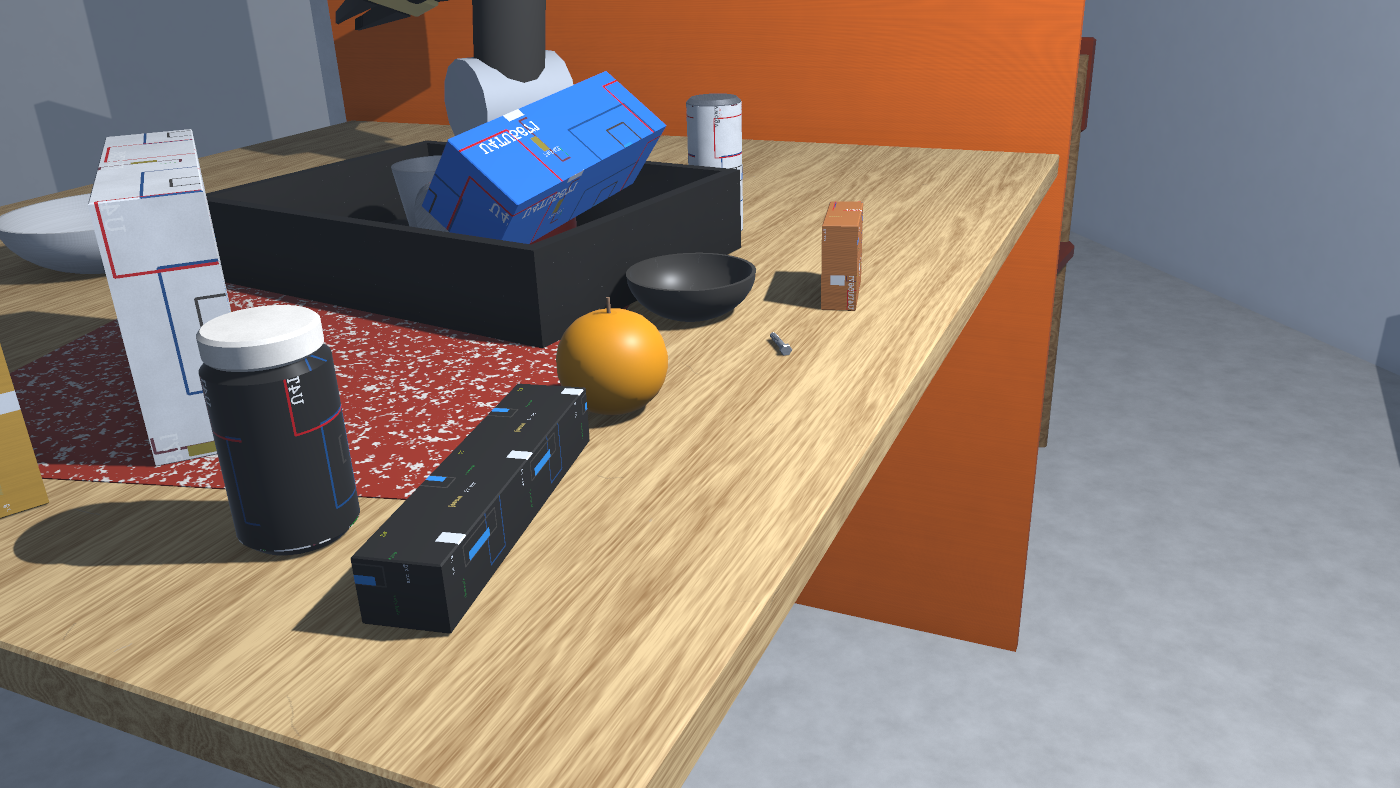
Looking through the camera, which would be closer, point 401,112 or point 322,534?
point 322,534

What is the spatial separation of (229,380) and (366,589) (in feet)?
0.394

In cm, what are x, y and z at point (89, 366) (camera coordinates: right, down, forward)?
(-45.1, -2.0, 79.6)

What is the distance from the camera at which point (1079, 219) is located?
3.875m

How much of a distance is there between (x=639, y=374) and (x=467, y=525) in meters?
0.191

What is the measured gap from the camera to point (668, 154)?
1.472 m

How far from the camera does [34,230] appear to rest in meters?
1.060

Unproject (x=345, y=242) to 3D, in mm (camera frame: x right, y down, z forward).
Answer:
(-288, -123, 874)

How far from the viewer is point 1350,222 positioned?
2.726 meters

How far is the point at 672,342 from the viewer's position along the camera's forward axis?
2.643ft

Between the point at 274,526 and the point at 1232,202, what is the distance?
3188 mm

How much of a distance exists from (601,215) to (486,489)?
61.2 cm

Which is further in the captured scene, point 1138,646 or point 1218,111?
point 1218,111

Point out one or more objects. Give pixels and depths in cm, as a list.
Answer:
- jar (278, 428): 51.2 cm

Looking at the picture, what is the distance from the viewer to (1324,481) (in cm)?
216.9

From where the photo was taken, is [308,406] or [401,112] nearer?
[308,406]

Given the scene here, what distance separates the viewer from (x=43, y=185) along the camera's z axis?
361.8 centimetres

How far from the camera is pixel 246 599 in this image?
0.509 meters
